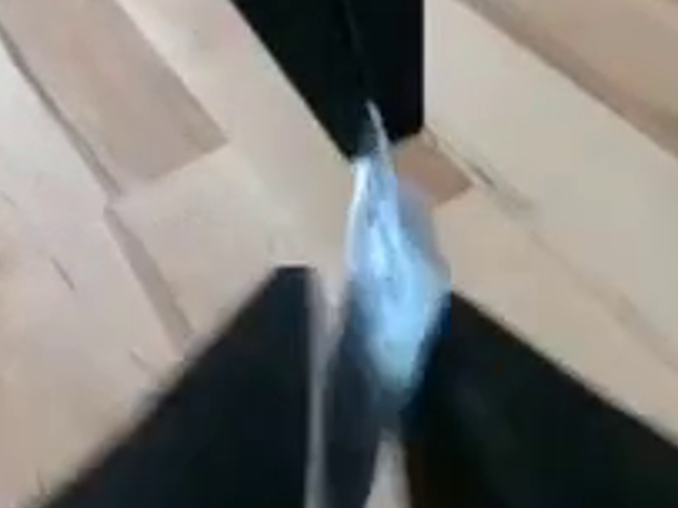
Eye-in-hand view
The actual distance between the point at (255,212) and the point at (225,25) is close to 9.6 cm.
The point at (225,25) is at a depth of 36.6 cm.
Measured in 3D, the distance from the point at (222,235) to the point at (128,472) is 23.1 cm.
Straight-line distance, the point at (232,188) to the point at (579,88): 10.2 cm.
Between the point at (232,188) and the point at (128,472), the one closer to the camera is the point at (128,472).
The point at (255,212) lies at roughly 29.9 cm from the camera.
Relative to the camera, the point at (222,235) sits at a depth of 29.6 cm.
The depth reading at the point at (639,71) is 30.7 cm.
